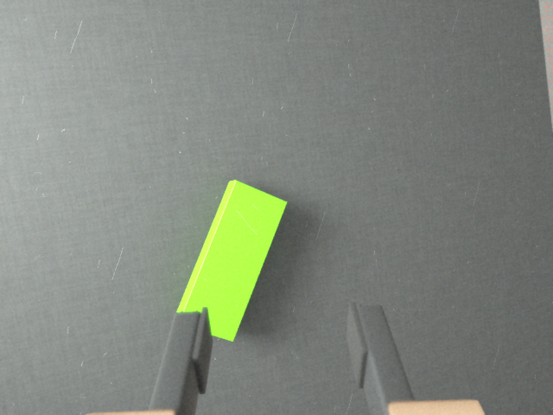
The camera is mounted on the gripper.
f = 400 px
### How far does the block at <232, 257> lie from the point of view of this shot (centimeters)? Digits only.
32.6

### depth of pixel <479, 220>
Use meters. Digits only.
0.434

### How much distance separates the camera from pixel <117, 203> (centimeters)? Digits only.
32.9

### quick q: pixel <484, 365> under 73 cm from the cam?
yes

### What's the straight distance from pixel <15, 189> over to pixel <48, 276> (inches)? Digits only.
2.8

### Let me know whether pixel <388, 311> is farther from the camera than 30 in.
no

